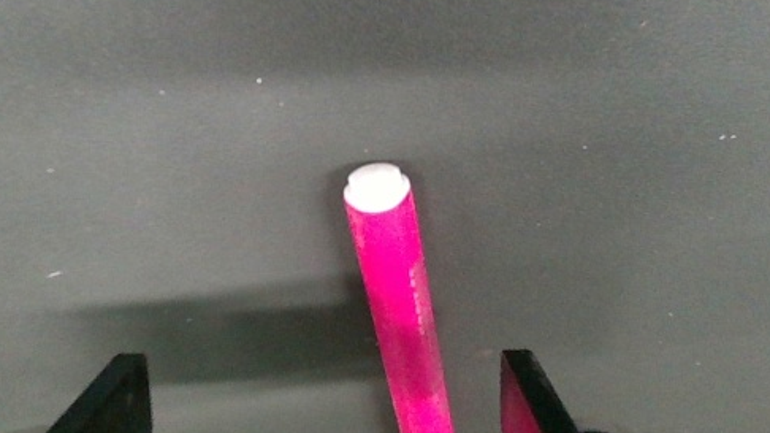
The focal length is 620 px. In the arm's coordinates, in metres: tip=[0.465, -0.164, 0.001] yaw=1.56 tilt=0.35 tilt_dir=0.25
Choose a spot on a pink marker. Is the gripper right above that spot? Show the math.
Pink marker: pixel (377, 194)
Where the gripper would land: (325, 365)
Gap right in the picture ≈ 0.014 m
Gap up in the picture ≈ 0.059 m
Picture right, in the arm's axes = (cos(yaw), sin(yaw)) = (cos(1.56), sin(1.56)) = (0.011, 1.000)
Picture up, in the arm's axes = (-sin(yaw), cos(yaw)) = (-1.000, 0.011)
Move = gap right × picture right + gap up × picture up = 0.014 × (0.011, 1.000) + 0.059 × (-1.000, 0.011) = (-0.059, 0.015) m
Target = tip + move = (0.465, -0.164) + (-0.059, 0.015) = (0.406, -0.149) m
Length of the move = √((-0.059)² + 0.015²) = 0.061 m
Lined up (within 0.02 m)? 0.061 ≥ 0.02, so no
